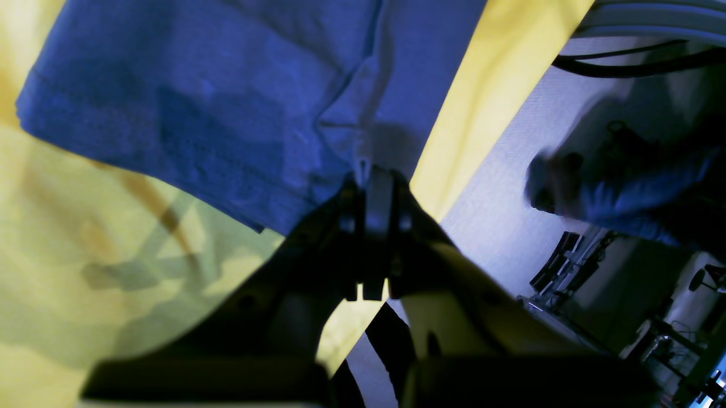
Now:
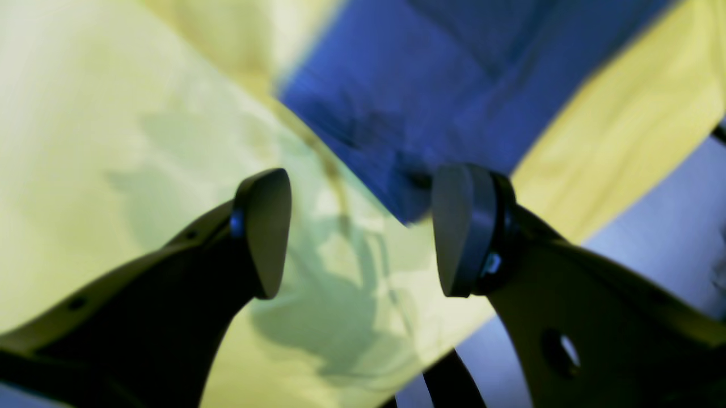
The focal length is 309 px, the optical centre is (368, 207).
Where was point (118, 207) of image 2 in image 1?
out of view
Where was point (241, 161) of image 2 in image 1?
[17, 199]
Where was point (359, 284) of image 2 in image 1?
hidden
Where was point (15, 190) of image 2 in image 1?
out of view
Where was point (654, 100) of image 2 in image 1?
[489, 39]
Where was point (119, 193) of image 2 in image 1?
out of view
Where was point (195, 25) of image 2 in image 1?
out of view
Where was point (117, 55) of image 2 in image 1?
out of view
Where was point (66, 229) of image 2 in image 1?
out of view
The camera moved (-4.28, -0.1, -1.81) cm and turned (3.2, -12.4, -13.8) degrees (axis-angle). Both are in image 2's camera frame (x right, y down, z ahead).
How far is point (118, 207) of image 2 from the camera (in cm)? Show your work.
Match in image 1: out of view, so can't triangulate
Depth by eye ~ 18.5 cm
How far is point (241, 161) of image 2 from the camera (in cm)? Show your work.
Match in image 1: (17, 199)
Lens distortion: too large to triangulate
Depth by eye ~ 17.9 cm
